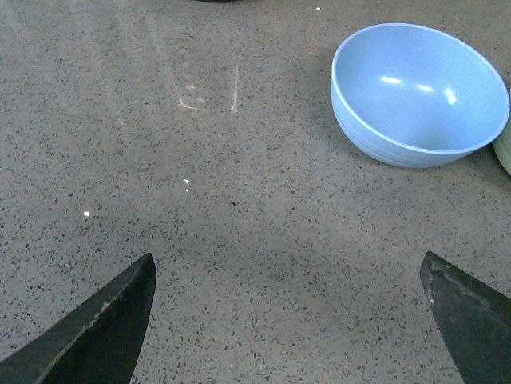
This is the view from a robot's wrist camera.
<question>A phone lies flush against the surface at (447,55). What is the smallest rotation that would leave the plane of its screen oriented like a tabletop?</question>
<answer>59°</answer>
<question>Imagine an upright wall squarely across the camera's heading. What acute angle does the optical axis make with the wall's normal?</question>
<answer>61°</answer>
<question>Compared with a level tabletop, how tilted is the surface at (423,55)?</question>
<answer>62°</answer>
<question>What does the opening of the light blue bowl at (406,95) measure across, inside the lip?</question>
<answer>12.9 cm</answer>
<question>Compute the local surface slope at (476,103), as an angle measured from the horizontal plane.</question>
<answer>66°</answer>
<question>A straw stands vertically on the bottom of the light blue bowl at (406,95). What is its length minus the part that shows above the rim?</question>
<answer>5.1 cm</answer>
